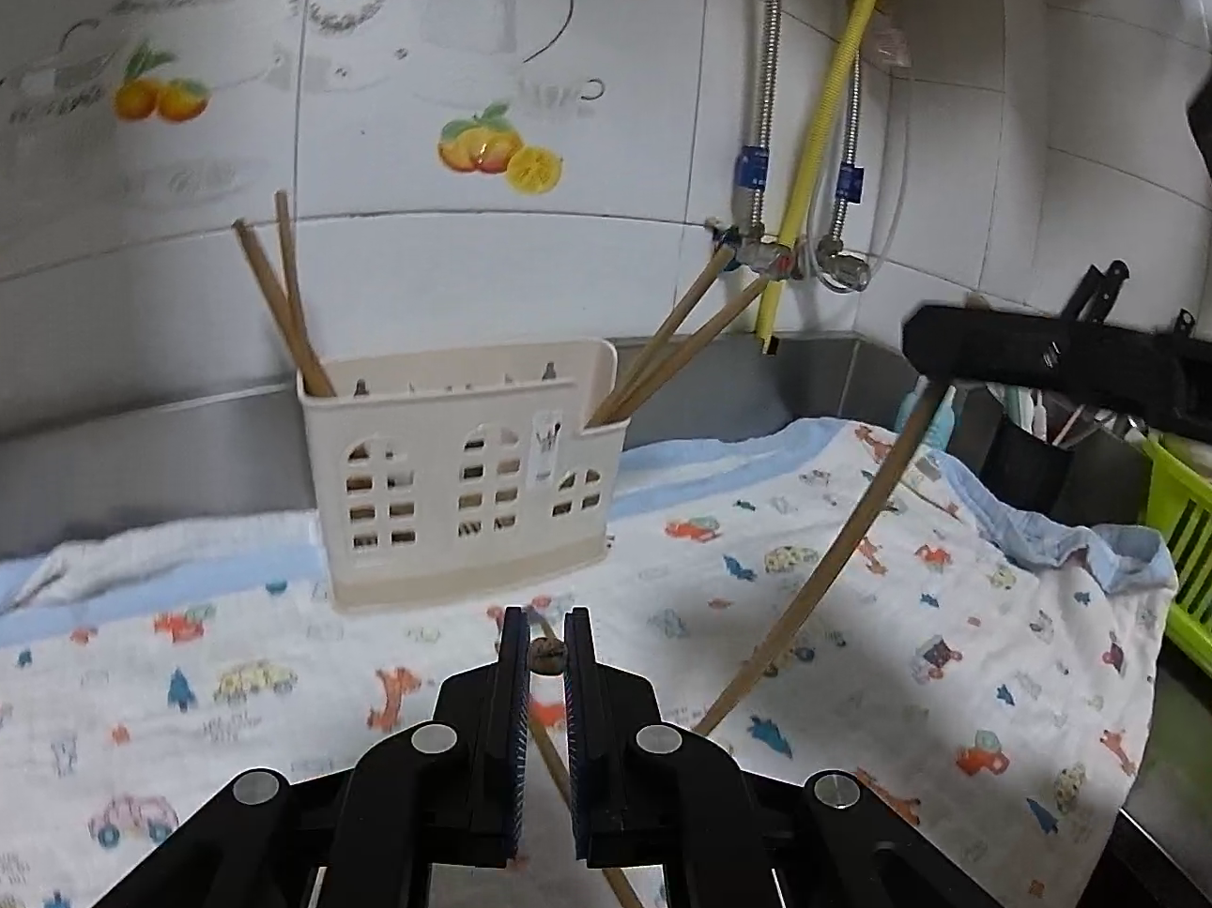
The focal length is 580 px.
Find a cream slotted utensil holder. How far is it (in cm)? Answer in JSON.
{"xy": [463, 482], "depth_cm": 31.8}
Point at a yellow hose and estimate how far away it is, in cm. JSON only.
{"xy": [824, 116], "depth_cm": 41.9}
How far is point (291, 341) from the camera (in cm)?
27.7
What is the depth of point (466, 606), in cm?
35.2
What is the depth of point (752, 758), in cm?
26.2
